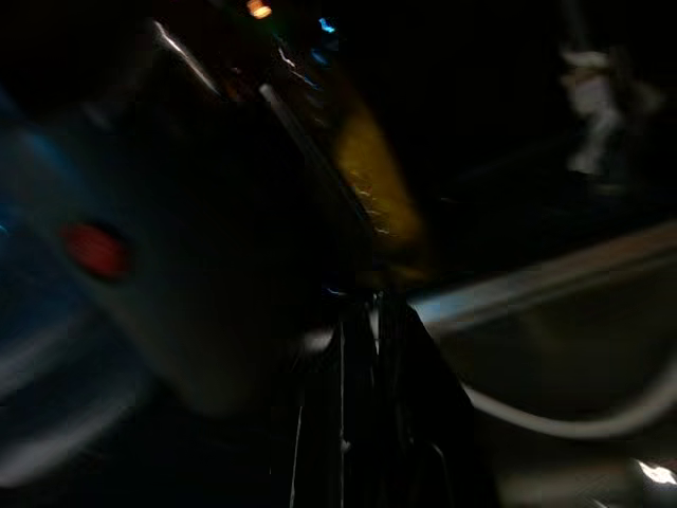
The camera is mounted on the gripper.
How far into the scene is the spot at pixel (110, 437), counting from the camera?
37 cm
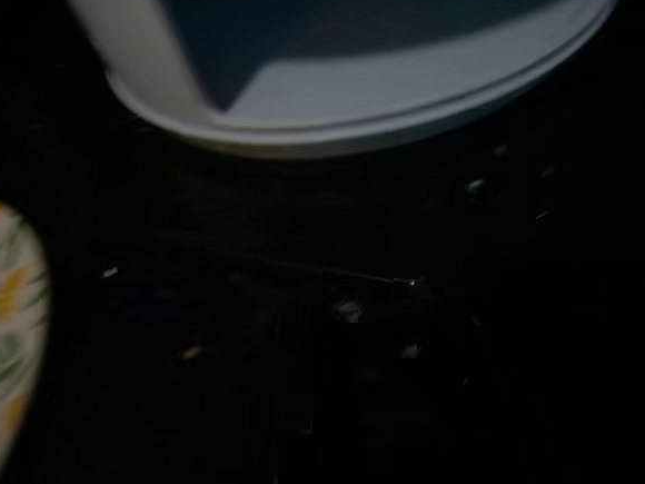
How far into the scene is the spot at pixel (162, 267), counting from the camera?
15 cm
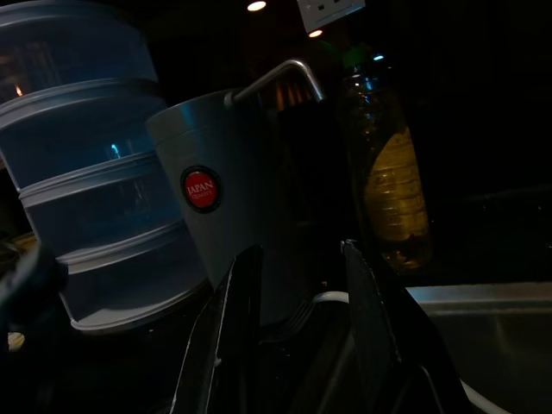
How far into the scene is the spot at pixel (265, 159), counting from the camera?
34 cm
